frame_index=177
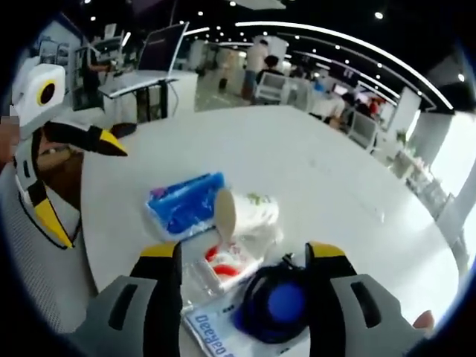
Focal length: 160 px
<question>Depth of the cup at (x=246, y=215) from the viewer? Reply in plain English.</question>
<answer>19.6 cm or so.</answer>
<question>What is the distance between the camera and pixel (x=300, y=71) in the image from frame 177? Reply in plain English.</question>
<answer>Close to 267.9 cm.</answer>
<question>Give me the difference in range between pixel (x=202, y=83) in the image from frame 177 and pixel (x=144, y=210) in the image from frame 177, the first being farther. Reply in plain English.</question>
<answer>380.3 cm, approximately.</answer>
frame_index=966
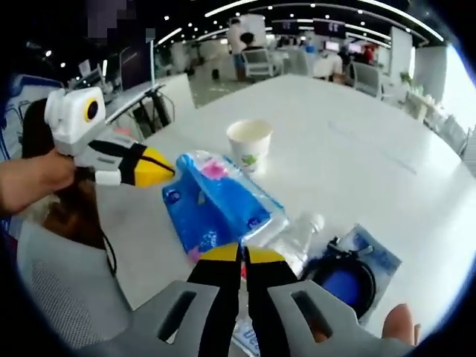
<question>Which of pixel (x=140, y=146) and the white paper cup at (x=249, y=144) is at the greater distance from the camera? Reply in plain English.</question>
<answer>I think the white paper cup at (x=249, y=144).</answer>
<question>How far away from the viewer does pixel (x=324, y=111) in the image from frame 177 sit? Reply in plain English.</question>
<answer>Around 200.4 cm.</answer>
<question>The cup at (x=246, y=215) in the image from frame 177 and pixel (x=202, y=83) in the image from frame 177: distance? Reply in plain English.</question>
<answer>Approximately 487.4 cm.</answer>
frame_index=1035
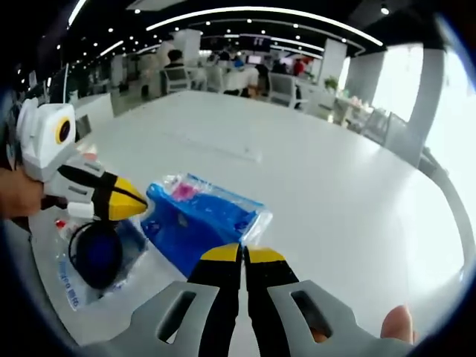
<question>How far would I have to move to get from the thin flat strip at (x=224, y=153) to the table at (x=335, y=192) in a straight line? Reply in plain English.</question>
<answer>Best guess: 29.6 cm.</answer>
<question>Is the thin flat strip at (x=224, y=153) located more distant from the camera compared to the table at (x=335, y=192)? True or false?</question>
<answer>True.</answer>
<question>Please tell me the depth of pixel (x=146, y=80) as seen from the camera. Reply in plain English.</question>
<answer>Looks like 333.5 cm.</answer>
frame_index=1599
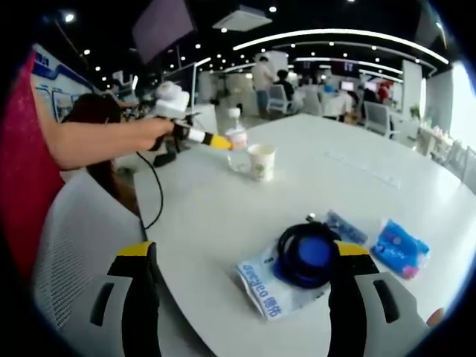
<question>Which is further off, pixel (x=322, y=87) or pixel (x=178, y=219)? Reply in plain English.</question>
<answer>Pixel (x=322, y=87) is further.</answer>
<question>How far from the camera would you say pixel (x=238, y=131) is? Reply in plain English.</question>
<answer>Roughly 41.0 cm from the viewpoint.</answer>
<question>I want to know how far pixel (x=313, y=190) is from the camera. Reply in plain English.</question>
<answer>I'd estimate 35.8 cm.</answer>
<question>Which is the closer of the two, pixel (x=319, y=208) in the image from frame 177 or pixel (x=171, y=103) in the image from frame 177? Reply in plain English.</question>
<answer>That would be pixel (x=319, y=208) in the image from frame 177.</answer>
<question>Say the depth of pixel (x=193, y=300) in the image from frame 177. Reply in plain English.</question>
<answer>Its depth is about 13.1 cm.</answer>
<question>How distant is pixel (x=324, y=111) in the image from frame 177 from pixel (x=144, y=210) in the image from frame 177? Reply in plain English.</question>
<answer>Around 248.7 cm, point to point.</answer>
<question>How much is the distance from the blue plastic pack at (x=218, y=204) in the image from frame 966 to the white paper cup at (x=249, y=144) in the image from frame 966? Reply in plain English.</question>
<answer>About 11.0 cm.</answer>
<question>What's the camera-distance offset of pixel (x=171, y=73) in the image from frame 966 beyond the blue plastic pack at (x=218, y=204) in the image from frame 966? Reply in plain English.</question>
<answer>About 348.0 cm.</answer>
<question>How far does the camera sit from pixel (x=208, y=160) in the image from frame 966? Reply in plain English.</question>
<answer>That's 17.9 cm.</answer>
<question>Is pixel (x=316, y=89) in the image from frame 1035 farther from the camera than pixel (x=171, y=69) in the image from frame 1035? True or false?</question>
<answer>True.</answer>
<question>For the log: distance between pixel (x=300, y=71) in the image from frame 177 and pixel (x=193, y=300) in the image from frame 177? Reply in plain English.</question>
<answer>Around 371.8 cm.</answer>
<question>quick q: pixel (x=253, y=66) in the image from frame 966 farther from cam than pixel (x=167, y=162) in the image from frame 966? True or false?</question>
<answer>True.</answer>
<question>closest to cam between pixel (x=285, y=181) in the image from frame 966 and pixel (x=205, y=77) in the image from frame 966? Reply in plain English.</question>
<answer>pixel (x=285, y=181) in the image from frame 966</answer>
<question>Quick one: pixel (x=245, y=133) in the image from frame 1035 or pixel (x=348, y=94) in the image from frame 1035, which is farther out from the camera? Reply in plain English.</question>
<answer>I'd go with pixel (x=348, y=94) in the image from frame 1035.</answer>
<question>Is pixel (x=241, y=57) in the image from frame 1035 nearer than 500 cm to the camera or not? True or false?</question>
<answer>True.</answer>
